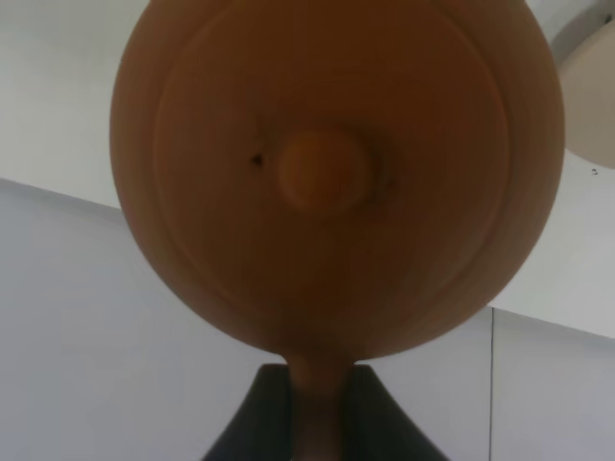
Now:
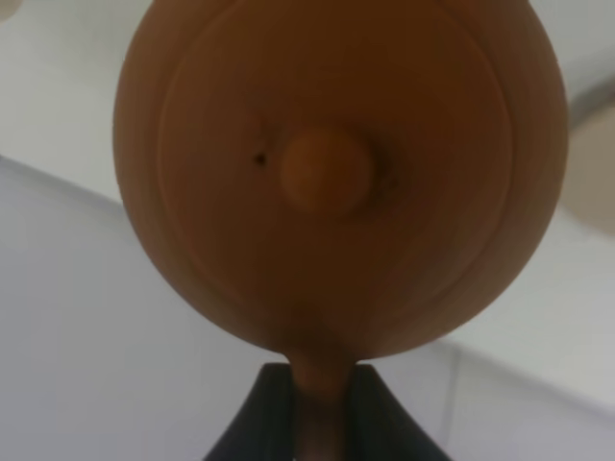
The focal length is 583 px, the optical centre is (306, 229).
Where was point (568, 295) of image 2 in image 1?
[594, 262]
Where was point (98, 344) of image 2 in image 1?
[117, 362]
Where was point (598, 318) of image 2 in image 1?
out of view
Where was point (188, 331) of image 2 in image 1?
[206, 340]
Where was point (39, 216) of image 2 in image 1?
[45, 239]
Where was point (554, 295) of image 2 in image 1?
[579, 264]
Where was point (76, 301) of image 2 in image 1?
[91, 321]
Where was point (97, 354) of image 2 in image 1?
[118, 373]
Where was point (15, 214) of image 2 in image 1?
[21, 240]
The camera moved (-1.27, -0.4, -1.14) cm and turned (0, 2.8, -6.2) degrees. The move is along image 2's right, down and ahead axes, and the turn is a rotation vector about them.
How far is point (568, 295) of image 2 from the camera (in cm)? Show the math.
Same point in image 1: (594, 262)
Lens distortion: small
Without the rotation = (594, 262) rotated by (0, -2.8, 6.2) degrees = (554, 290)
Disparity in x = 554 - 568 = -14 px
Pixels from centre = 554 - 306 = 248 px
Depth = (focal length · move right - pixels from centre · move ahead) / disparity = (583 · (-1.27) - 248 · (-1.14)) / (-14) = (-740.41 - (-282.72)) / (-14) = -457.69 / (-14) = 32.7 cm
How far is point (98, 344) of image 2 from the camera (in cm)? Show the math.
Same point in image 1: (117, 362)
Lens distortion: small
Without the rotation = (117, 362) rotated by (0, -2.8, 6.2) degrees = (71, 341)
Disparity in x = 71 - 98 = -27 px
Pixels from centre = 71 - 306 = -235 px
Depth = (focal length · move right - pixels from centre · move ahead) / disparity = (583 · (-1.27) - (-235) · (-1.14)) / (-27) = (-740.41 - 267.9) / (-27) = -1008.31 / (-27) = 37.3 cm
